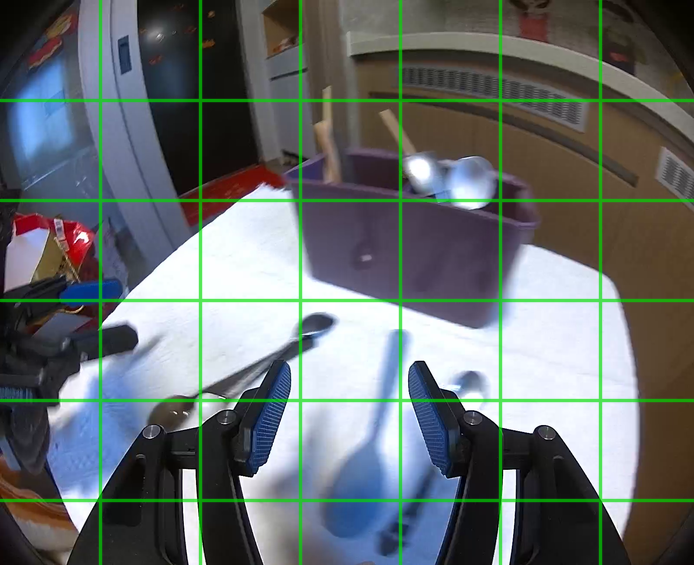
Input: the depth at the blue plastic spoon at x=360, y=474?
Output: 128 mm
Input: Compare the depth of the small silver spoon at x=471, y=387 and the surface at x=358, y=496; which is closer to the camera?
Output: the surface at x=358, y=496
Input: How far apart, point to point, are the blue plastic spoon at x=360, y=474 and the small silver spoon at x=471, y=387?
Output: 93 mm
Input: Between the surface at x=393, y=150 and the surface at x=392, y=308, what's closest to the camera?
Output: the surface at x=392, y=308
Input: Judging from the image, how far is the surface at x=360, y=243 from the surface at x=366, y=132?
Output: 920 mm
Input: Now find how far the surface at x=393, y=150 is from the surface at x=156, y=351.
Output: 924 mm
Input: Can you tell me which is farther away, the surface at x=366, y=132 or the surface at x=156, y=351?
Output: the surface at x=366, y=132
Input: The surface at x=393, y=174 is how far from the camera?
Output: 220 mm
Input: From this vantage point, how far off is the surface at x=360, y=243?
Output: 200 mm
